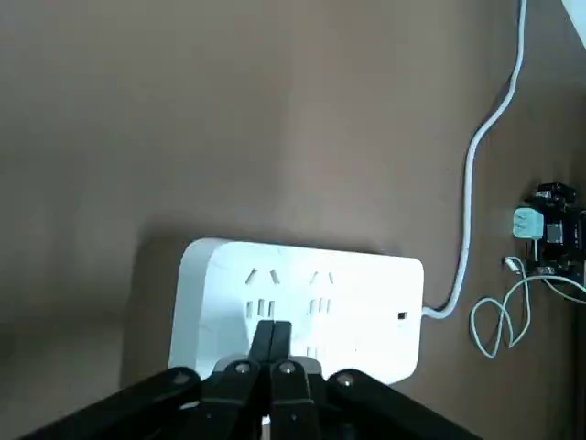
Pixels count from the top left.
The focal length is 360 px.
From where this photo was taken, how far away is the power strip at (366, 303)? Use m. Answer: 0.217 metres
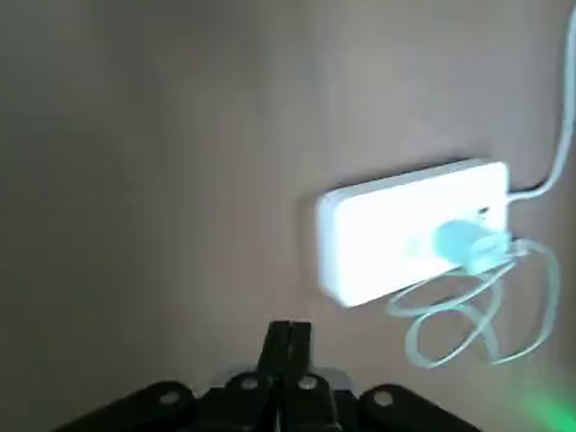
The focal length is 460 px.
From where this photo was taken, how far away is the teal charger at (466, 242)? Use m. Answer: 0.352 metres
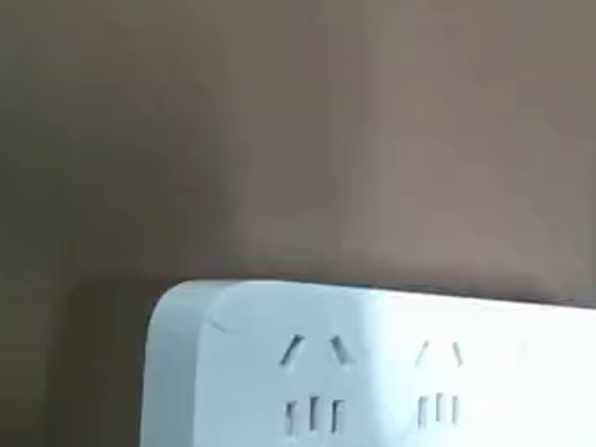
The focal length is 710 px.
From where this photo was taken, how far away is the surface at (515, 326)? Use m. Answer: 0.198 metres
